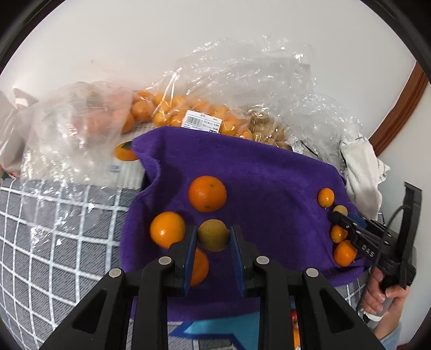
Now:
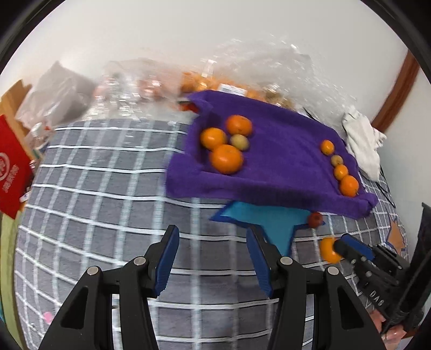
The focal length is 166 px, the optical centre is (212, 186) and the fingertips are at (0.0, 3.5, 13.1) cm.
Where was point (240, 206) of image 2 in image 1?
[204, 323]
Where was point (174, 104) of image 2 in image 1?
[119, 148]
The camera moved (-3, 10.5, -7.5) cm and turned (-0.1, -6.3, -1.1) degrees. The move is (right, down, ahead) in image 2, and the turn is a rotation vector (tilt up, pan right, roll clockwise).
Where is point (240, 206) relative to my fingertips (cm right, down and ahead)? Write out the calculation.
Match in image 1: (204, 323)
Lens distortion: too large to triangulate
Estimated depth ≈ 20.1 cm
Right of the camera = (x - centre x) × depth / focal length = (240 - 212) × 20.1 / 166 = 3.4 cm
Down from the camera = (y - centre y) × depth / focal length = (206 - 186) × 20.1 / 166 = 2.4 cm
From the fingertips = (right, down, depth) - fingertips = (3.4, 2.4, 20.1) - (0.0, 3.5, 13.1) = (3.4, -1.1, 7.0) cm
If I closed now, would that point be between the fingertips? no
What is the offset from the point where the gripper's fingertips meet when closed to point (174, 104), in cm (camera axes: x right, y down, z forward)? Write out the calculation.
Match in image 1: (119, 148)
Lens distortion: too large to triangulate
Estimated depth ≈ 26.2 cm
Right of the camera ≈ -6.7 cm
Down from the camera ≈ -14.5 cm
From the fingertips = (right, down, depth) - fingertips = (-6.7, -14.5, 26.2) - (0.0, 3.5, 13.1) = (-6.7, -18.0, 13.1) cm
If I closed now, would that point be between the fingertips? no
